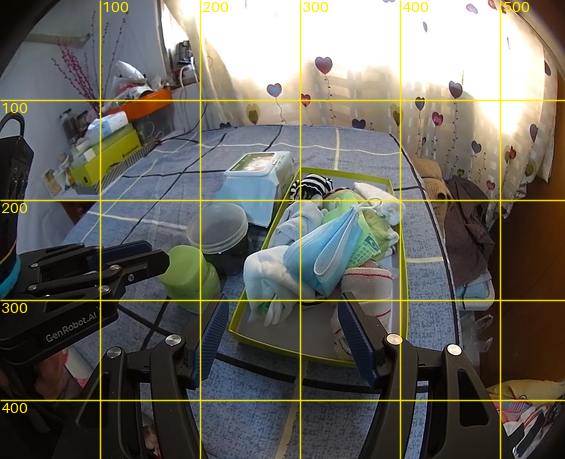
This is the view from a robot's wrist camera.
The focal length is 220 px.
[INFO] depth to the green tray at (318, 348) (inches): 7
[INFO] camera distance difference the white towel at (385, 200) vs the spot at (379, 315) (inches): 4
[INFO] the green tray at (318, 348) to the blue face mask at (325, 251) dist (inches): 4
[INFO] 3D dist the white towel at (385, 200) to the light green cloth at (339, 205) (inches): 2
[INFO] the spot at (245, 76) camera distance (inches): 22
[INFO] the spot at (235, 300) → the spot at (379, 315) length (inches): 6
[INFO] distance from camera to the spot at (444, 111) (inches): 19
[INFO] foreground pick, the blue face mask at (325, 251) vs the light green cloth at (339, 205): blue face mask
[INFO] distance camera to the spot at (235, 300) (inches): 9
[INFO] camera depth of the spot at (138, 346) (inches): 7
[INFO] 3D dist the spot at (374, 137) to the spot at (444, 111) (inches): 13
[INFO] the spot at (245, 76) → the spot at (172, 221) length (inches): 22
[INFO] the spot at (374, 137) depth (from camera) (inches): 20
